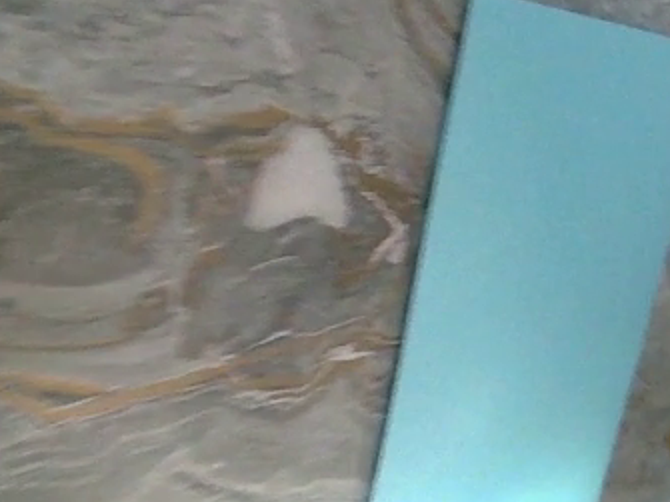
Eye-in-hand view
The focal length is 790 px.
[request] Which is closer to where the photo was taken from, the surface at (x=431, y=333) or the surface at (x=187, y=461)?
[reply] The surface at (x=187, y=461).
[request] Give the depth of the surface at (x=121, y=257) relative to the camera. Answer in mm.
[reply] 114 mm.
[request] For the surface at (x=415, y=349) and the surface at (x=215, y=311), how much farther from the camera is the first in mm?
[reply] 38 mm.
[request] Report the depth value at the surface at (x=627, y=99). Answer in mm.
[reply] 193 mm.
